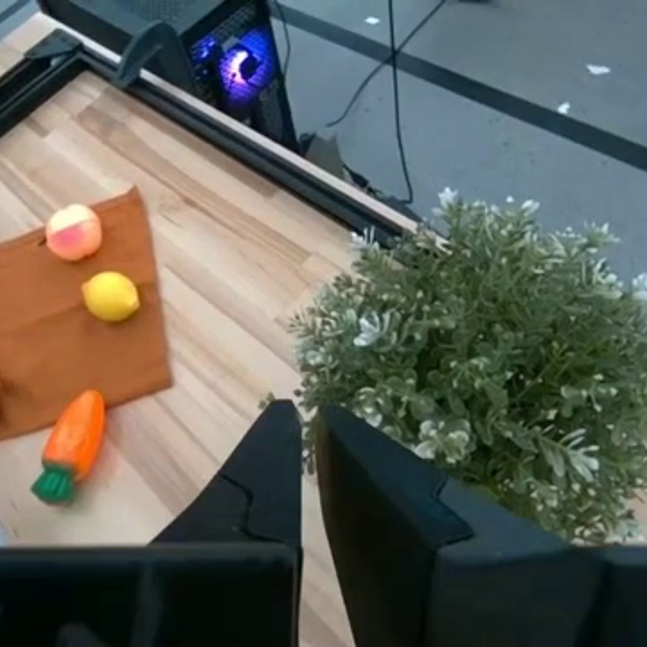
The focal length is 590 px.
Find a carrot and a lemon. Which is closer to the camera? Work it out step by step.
Carrot: at (76, 432), depth ~ 45.4 cm
Lemon: at (108, 288), depth ~ 50.8 cm
Comparison: 45.4 < 50.8
Closer to the camera: carrot
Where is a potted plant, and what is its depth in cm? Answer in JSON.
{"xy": [480, 338], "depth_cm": 24.2}
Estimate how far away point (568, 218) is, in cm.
140.0
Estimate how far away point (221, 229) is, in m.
0.561
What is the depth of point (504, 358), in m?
0.226
